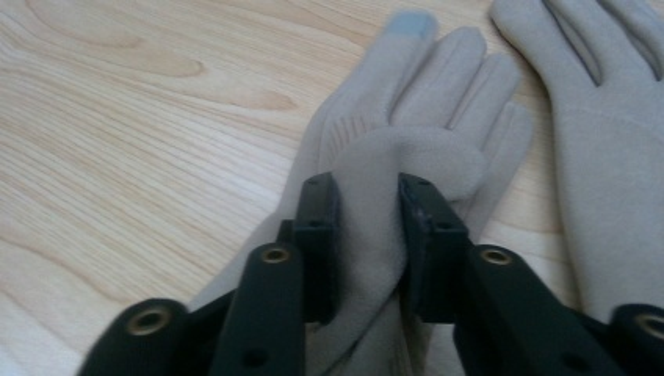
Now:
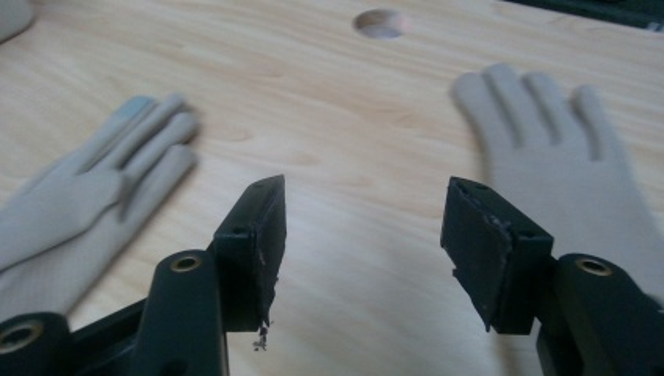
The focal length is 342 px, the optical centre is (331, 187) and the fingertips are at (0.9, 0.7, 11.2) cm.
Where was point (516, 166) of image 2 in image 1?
[598, 111]
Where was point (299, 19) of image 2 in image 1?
out of view
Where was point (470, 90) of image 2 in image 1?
[516, 8]
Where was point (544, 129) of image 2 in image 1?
[641, 57]
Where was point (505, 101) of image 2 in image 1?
[573, 20]
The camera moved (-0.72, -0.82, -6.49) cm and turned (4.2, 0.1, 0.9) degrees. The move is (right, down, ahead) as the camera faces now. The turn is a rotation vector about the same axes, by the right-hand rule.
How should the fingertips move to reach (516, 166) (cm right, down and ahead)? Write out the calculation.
Match in image 1: (598, 111)
Lens distortion: small
With the camera's turn undone = (598, 111) rotated by (-4.2, -0.1, -0.9) degrees = (592, 133)
Parallax in x = 592 - 516 = 76 px
Pixels from centre = 592 - 331 = 261 px
Depth = (focal length · move right - pixels from centre · move ahead) / parallax = (342 · (-0.72) - 261 · (-6.49)) / 76 = (-246.24 - (-1693.89)) / 76 = 1447.65 / 76 = 19.0 cm
Right of the camera = (x - centre x) · depth / focal length = (516 - 331) · 19.0 / 342 = 10.3 cm
Down from the camera = (y - centre y) · depth / focal length = (166 - 187) · 19.0 / 342 = -1.2 cm
From the fingertips = (right, down, depth) - fingertips = (10.3, -1.2, 19.0) - (0.9, 0.7, 11.2) = (9.4, -1.9, 7.8) cm
Between the fingers? no
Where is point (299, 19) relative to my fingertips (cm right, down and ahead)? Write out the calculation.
Match in image 1: out of view, so can't triangulate
Depth ≈ 31.0 cm
Right of the camera ≈ -2.9 cm
Down from the camera ≈ -15.4 cm
From the fingertips = (right, down, depth) - fingertips = (-2.9, -15.4, 31.0) - (0.9, 0.7, 11.2) = (-3.8, -16.1, 19.8) cm
Between the fingers? no
